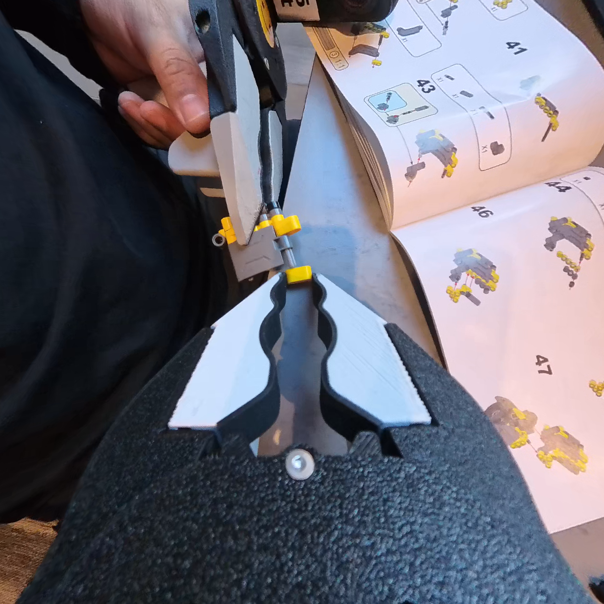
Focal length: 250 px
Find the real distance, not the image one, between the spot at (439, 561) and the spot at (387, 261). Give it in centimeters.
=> 13.6 centimeters
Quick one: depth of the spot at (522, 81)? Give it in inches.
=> 5.4 inches
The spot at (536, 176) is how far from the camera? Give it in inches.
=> 5.9 inches
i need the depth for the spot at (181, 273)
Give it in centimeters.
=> 21.3 centimeters
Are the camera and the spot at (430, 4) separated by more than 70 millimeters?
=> Yes
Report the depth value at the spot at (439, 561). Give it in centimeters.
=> 4.0 centimeters
